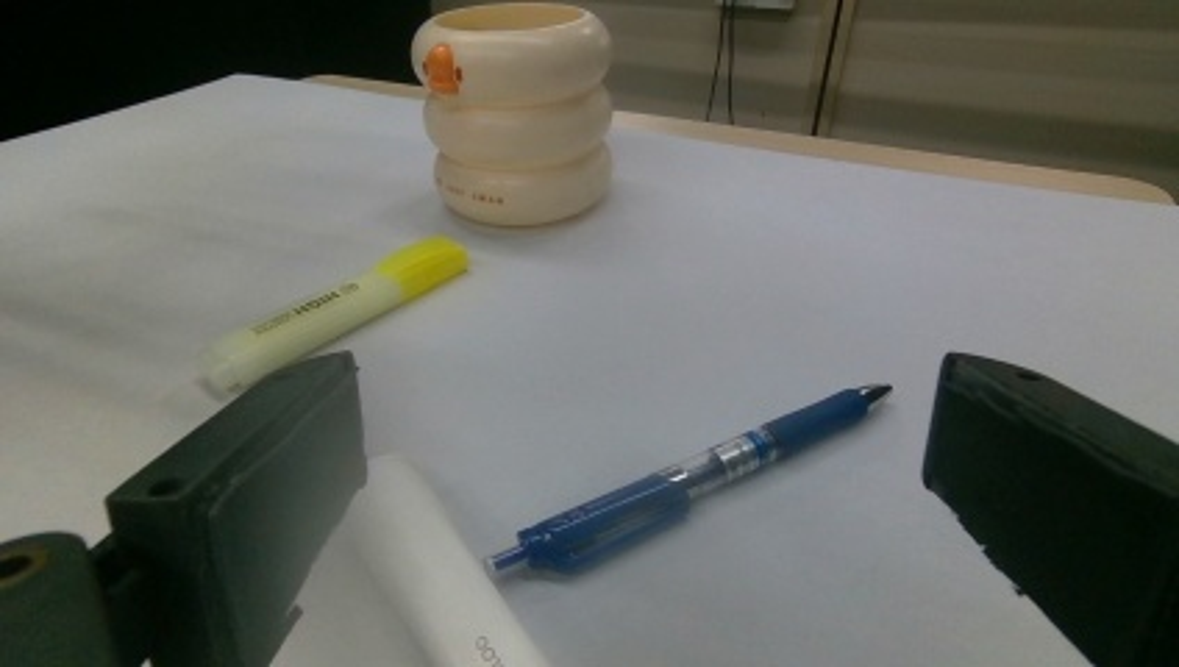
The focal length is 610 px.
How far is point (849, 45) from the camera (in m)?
1.319
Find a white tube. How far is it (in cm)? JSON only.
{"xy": [426, 573], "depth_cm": 15.3}
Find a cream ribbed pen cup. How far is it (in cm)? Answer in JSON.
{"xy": [513, 59], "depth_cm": 27.3}
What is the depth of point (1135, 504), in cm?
6.0
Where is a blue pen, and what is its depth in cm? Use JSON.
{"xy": [590, 532], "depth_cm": 16.8}
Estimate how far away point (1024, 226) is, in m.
0.317
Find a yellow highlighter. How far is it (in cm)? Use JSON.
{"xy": [262, 346], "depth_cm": 23.1}
